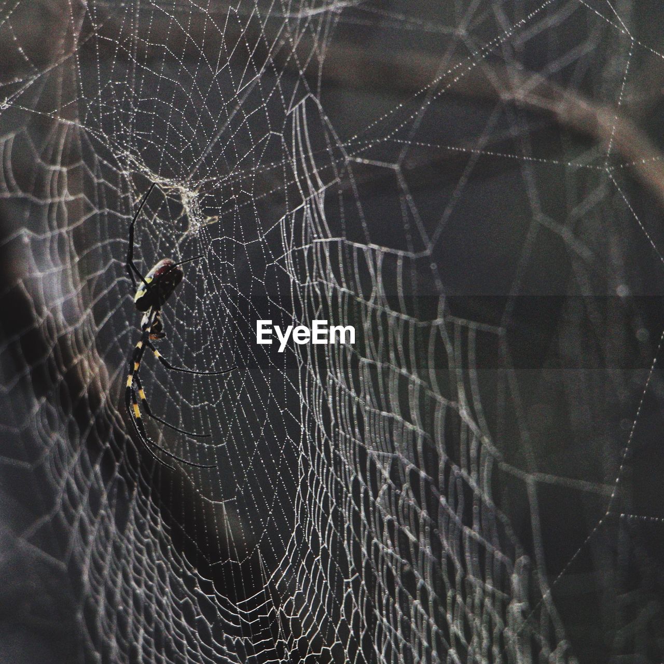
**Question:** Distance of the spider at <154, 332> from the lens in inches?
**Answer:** about 13.7 in

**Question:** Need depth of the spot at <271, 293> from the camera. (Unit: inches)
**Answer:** about 12.5 in

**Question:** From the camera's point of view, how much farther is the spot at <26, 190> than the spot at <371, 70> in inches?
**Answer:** about 3.6 in

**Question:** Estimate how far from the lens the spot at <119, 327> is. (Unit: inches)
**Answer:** about 17.4 in

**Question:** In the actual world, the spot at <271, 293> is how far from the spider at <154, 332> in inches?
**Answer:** about 2.0 in

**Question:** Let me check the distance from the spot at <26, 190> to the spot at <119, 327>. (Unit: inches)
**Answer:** about 2.7 in

